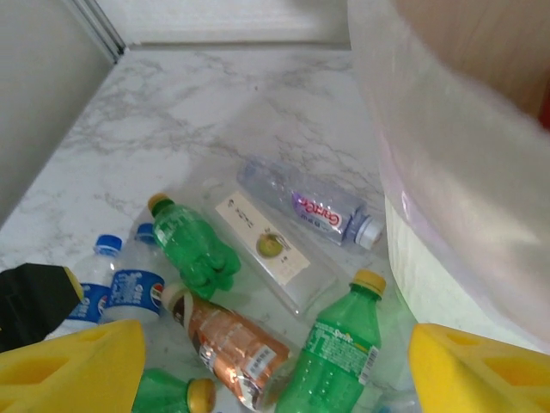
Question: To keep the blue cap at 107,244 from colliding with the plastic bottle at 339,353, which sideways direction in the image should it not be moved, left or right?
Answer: right

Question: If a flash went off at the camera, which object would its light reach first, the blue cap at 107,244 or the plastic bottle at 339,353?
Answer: the plastic bottle

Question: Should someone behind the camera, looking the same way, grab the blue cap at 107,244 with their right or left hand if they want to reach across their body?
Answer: right

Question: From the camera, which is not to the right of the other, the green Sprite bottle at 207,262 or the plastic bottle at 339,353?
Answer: the green Sprite bottle

